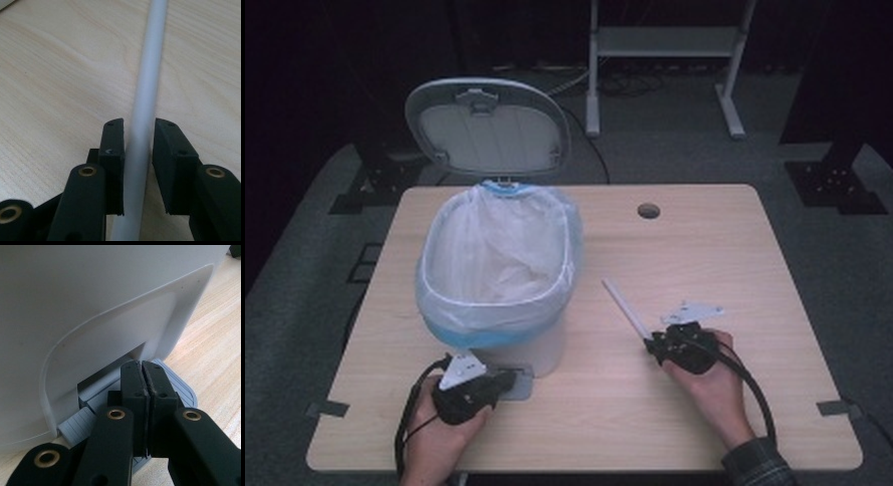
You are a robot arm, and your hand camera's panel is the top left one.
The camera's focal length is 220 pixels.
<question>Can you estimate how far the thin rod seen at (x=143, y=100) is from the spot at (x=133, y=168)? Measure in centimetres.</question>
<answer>Roughly 4.6 centimetres.</answer>
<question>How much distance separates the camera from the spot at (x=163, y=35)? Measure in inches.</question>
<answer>Looks like 5.9 inches.</answer>
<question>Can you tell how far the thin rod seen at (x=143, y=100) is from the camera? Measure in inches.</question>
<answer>Somewhere near 4.9 inches.</answer>
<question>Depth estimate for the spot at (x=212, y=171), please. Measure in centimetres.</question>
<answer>That's 6.7 centimetres.</answer>
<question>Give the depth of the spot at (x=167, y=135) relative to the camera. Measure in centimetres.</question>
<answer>Maybe 8.0 centimetres.</answer>
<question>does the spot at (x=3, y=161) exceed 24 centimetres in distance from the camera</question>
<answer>No</answer>
